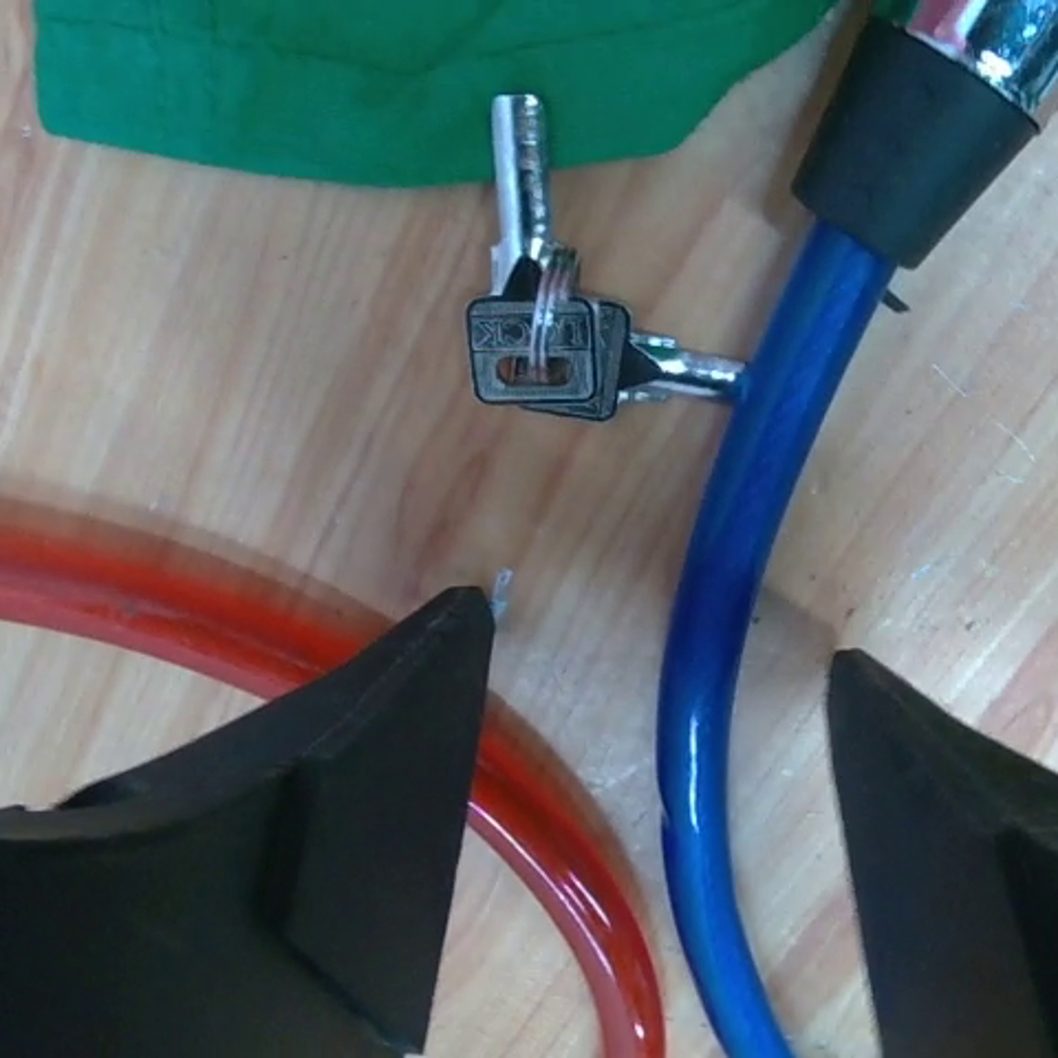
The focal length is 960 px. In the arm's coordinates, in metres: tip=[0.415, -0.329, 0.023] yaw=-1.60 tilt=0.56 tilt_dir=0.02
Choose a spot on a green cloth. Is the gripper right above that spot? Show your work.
Green cloth: pixel (322, 89)
Going straight down, the gripper lands at: (644, 642)
Offset right in the image ≈ -0.042 m
Offset up in the image ≈ 0.081 m
Image right, in the arm's axes = (cos(yaw), sin(yaw)) = (cos(-1.60), sin(-1.60)) = (-0.029, -1.000)
Image up, in the arm's axes = (-sin(yaw), cos(yaw)) = (1.000, -0.029)
Move = offset right × image right + offset up × image up = -0.042 × (-0.029, -1.000) + 0.081 × (1.000, -0.029) = (0.082, 0.040) m
New position = tip + move = (0.415, -0.329) + (0.082, 0.040) = (0.497, -0.289) m
Distance to move = √(0.082² + 0.040²) = 0.091 m
Lined up (within 0.02 m)? 0.091 ≥ 0.02, so no
